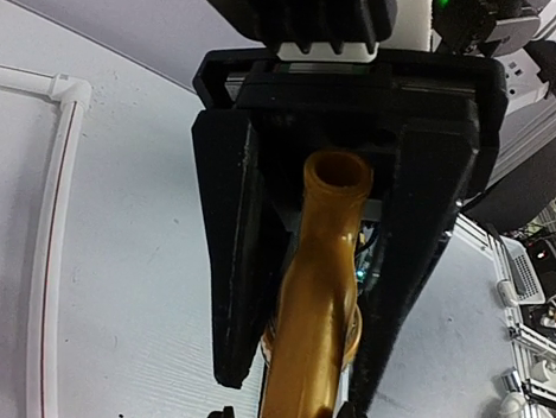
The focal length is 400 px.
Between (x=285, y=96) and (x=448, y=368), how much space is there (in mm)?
545

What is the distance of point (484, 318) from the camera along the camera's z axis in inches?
25.51

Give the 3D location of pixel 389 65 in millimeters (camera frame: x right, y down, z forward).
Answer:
(33, -43, 113)

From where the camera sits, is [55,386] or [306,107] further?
[55,386]

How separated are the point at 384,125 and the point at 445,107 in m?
0.018

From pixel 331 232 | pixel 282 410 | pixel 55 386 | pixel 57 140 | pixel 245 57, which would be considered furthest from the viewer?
pixel 57 140

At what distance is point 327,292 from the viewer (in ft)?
0.334

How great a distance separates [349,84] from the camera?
0.113 meters

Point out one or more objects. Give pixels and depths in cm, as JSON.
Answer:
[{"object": "faucet", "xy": [319, 299], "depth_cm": 10.1}]

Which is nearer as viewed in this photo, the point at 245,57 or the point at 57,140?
the point at 245,57

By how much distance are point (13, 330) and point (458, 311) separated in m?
0.627

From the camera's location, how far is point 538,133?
0.558 meters

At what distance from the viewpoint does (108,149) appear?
43.6 centimetres

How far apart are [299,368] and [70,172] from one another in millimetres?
381

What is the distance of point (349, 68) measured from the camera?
117 mm

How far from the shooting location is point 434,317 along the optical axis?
569 mm

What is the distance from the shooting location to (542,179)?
1288 mm

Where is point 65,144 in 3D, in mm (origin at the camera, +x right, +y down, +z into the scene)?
(-233, -72, 400)
